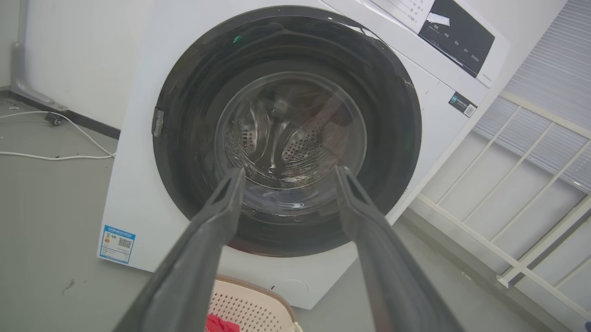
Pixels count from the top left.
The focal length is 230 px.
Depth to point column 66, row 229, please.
Approximately 58.7 cm.
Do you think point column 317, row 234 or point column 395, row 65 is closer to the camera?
That would be point column 395, row 65.
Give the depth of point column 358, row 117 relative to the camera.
Depth: 44.1 cm.
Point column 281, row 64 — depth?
Depth: 38.2 cm.
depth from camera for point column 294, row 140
Roughly 50.7 cm from the viewpoint.
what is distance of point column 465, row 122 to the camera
Close to 47.3 cm.
